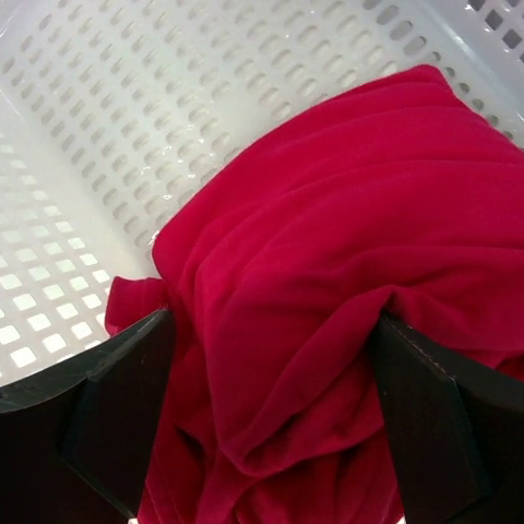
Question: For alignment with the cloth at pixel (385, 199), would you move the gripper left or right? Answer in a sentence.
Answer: To reach the cloth, the hand has to go right.

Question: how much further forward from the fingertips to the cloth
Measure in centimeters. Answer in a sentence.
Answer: Along the tool axis, the cloth sits beyond the tool tip by 2.3 centimeters.

